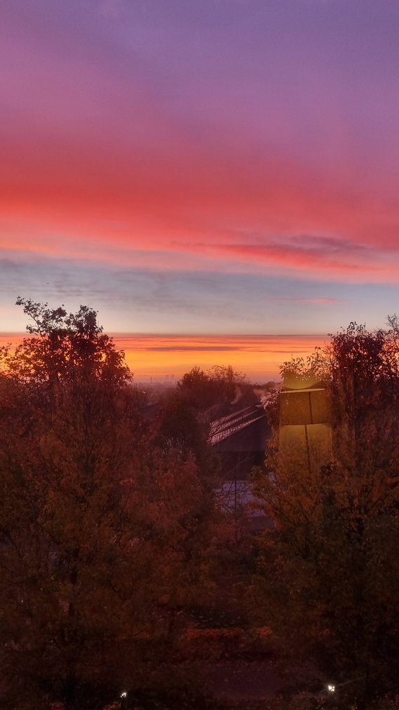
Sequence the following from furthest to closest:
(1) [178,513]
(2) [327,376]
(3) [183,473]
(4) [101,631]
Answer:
(2) [327,376] > (3) [183,473] > (1) [178,513] > (4) [101,631]

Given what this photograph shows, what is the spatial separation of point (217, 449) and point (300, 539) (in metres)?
24.7

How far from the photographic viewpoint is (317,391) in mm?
19261

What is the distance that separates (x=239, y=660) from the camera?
54.0ft

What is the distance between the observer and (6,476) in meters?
11.5

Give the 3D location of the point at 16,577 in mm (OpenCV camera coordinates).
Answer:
(-3503, 4286, 10697)

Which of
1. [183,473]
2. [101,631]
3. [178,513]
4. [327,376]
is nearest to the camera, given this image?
[101,631]

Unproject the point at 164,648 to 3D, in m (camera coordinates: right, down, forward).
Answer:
(-0.71, 6.02, 11.36)

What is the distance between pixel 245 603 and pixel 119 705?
122 inches

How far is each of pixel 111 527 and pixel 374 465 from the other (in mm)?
5532

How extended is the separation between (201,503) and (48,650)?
11.1 m

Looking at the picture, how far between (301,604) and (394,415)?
892 cm

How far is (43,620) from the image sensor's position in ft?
33.7

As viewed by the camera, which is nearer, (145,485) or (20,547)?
(20,547)

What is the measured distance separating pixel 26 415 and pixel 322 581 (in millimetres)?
18137

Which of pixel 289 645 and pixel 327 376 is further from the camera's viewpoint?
pixel 327 376

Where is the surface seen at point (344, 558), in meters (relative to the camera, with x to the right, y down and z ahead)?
(2.62, 3.67, 9.88)

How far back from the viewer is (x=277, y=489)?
12039 mm

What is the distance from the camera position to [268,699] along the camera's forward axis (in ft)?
46.3

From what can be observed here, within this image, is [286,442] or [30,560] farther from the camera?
[286,442]

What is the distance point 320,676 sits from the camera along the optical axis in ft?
34.9

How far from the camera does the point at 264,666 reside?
16016 mm

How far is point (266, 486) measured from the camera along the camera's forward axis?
39.3 feet
